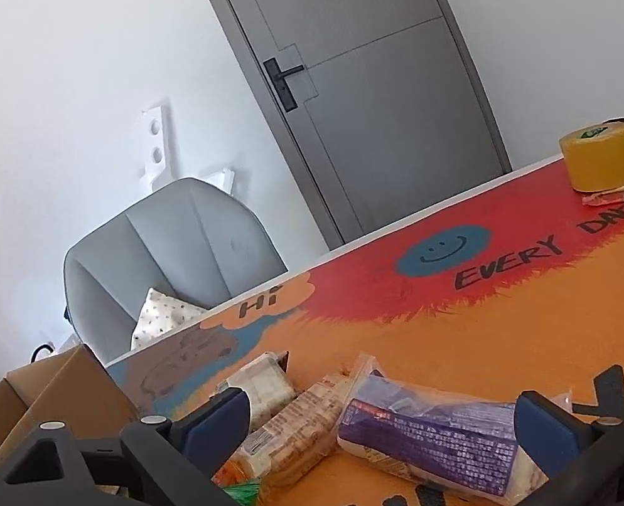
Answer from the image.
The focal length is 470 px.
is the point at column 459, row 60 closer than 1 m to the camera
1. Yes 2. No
2.
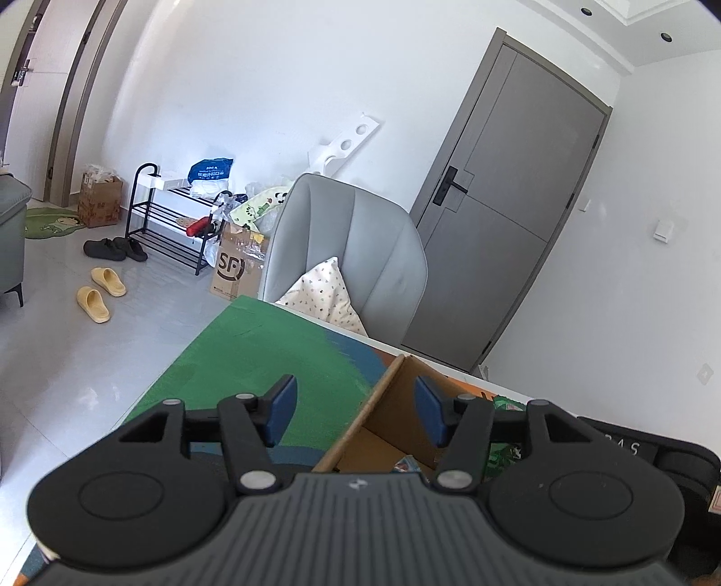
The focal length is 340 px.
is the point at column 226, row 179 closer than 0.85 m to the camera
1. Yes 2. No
2.
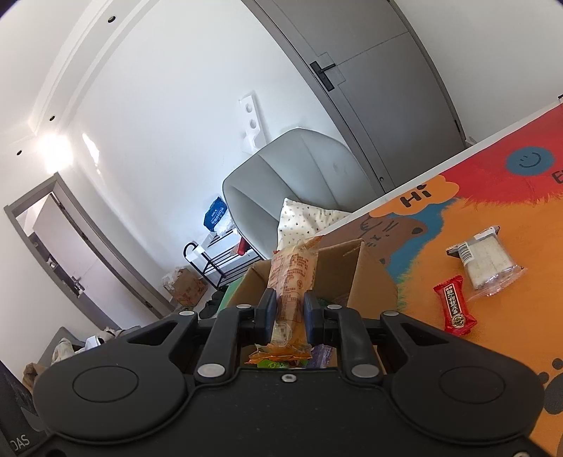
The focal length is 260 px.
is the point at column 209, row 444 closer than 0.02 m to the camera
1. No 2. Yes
1.
